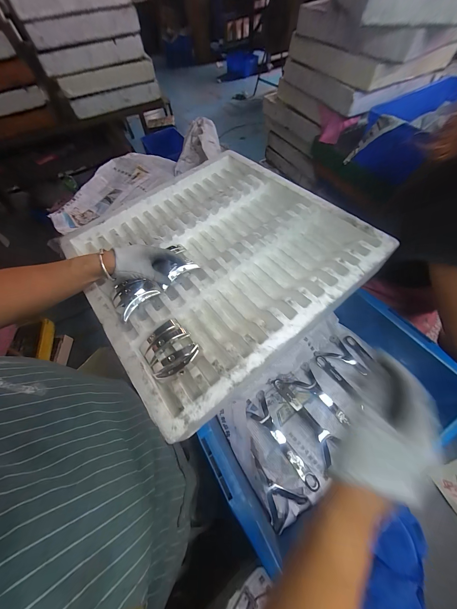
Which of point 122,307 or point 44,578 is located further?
point 122,307

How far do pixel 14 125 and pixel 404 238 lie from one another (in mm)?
1901

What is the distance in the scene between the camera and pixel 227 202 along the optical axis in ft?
1.796

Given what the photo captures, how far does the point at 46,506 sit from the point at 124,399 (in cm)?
14.8

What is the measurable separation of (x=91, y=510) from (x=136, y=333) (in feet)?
0.880

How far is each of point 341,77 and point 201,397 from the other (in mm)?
1342

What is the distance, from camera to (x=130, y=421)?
26.5cm

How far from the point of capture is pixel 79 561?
0.445 feet

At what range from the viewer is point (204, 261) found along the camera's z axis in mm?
501

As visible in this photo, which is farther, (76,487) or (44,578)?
(76,487)

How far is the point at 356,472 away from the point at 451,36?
1512mm

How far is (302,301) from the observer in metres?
0.388

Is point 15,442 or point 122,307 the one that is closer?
point 15,442

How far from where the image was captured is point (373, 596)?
36.8 cm

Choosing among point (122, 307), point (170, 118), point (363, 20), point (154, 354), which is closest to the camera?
point (154, 354)

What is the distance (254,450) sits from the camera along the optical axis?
499mm

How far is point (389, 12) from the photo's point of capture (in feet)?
2.290

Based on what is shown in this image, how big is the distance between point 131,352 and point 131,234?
0.351 metres

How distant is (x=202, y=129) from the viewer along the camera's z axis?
0.778 meters

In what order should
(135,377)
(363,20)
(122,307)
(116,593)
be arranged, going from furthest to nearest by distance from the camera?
1. (363,20)
2. (122,307)
3. (135,377)
4. (116,593)

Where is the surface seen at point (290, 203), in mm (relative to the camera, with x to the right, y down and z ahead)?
(152, -248, 530)

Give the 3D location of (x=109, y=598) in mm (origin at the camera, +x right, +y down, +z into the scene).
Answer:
(-77, 192, 141)

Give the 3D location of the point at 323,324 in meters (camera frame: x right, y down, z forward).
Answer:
(0.285, 0.061, 0.644)
